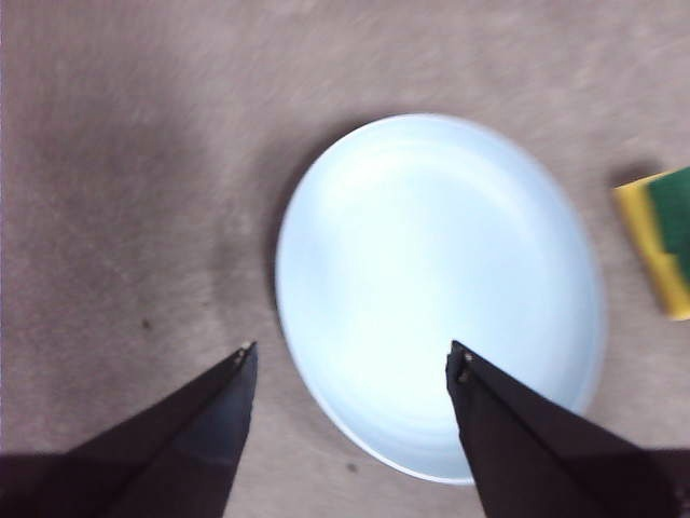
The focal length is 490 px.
right shift needed to reach the plate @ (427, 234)? Write 1 for yes and 0 for no.
=> 1
left or right of the jaws: the sponge @ (654, 202)
=> Right.
From the fingertips, how far forward (along the gripper axis) is the plate?
=> 17.7 cm.
